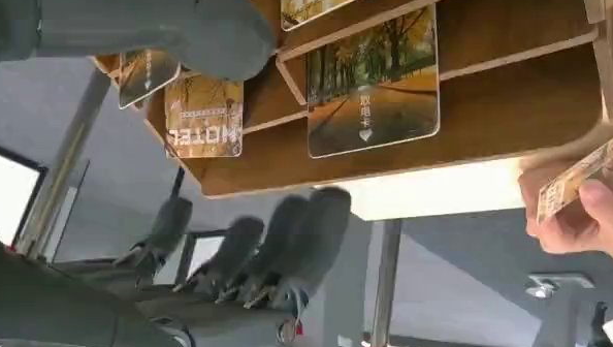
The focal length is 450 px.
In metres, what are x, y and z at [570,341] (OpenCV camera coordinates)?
(1.841, 1.182, 3.237)

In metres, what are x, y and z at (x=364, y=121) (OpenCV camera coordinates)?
(0.021, -0.019, 0.171)

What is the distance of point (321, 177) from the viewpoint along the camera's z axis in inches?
8.67

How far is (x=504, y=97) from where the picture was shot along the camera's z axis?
175 mm

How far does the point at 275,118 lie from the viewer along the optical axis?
21.1 cm

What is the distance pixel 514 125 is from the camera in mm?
170

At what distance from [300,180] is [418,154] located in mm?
64

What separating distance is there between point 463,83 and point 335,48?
0.053 m

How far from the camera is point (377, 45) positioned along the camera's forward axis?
0.171 meters

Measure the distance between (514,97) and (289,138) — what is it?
0.110 meters

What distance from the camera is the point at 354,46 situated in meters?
0.177

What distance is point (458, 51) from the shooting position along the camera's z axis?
0.163 metres

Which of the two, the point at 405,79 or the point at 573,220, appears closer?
the point at 405,79

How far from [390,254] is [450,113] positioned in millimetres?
1991

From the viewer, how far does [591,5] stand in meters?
0.134

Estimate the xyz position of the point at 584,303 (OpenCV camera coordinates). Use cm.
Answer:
(198.5, 93.6, 334.1)

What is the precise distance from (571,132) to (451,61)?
0.046 meters

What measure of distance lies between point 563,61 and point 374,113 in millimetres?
67

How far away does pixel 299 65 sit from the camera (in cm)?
18.9

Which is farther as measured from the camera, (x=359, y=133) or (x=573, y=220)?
(x=573, y=220)
